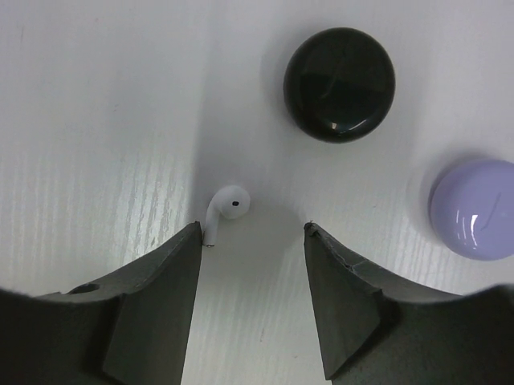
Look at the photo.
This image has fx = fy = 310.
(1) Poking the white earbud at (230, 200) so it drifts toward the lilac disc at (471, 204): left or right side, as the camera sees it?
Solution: left
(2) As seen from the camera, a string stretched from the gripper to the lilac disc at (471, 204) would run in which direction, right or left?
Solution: right
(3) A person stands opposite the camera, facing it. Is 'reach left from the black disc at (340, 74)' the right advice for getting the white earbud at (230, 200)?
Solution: no
